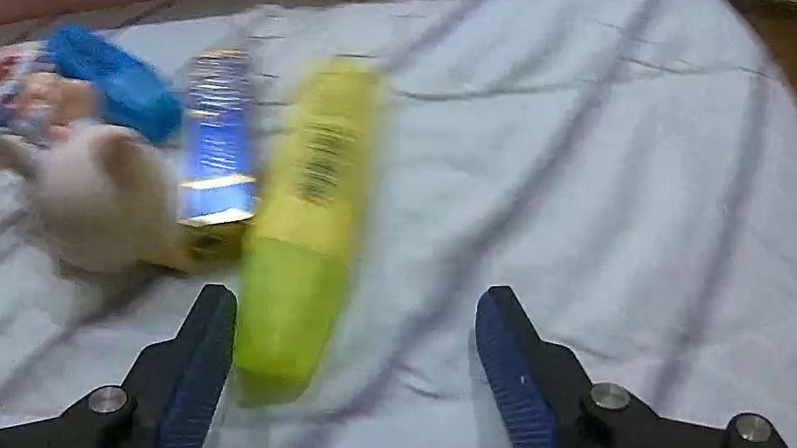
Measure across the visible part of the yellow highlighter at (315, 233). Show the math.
Physical size: about 2.7 cm
Endpoints: (253, 217), (360, 246)
Apparent size = sqrt((360 - 253)^2 + (246 - 217)^2) = 111 px
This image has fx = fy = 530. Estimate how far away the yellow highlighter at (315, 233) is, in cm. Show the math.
Distance from the camera = focal length * physical size / apparent size = 530 * 2.7 / 111 = 12.9 cm
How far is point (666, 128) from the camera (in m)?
0.151
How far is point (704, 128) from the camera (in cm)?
15.0
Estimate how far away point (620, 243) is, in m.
0.125
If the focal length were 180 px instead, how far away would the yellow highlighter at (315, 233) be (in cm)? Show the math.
Distance from the camera = focal length * physical size / apparent size = 180 * 2.7 / 111 = 4.4 cm
